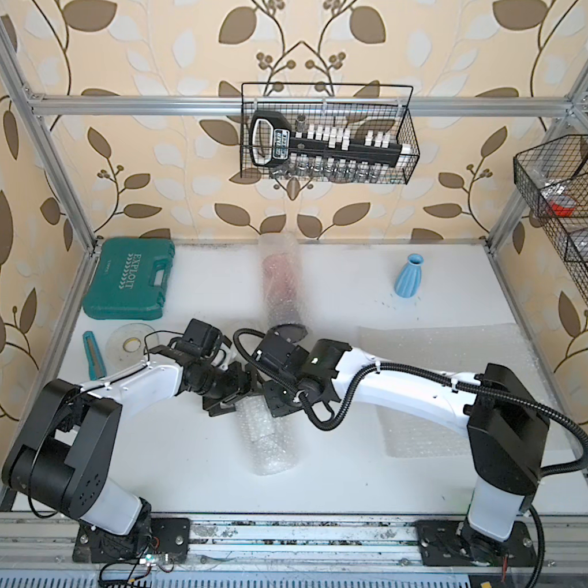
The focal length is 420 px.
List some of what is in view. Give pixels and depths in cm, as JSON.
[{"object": "aluminium frame rail base", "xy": [240, 574], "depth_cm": 72.6}, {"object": "bubble wrapped red vase", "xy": [281, 259], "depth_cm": 105.9}, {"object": "black socket tool set", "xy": [317, 150], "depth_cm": 86.2}, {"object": "green plastic tool case", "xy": [129, 278], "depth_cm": 108.3}, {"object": "red item in basket", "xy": [555, 209], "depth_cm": 82.9}]
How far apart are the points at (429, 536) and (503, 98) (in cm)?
90.3
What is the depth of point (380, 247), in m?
1.231
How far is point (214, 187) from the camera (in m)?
1.115
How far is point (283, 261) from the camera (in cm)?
105.5
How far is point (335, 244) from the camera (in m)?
1.228
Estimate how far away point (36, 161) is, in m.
1.015
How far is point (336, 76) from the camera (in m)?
0.896
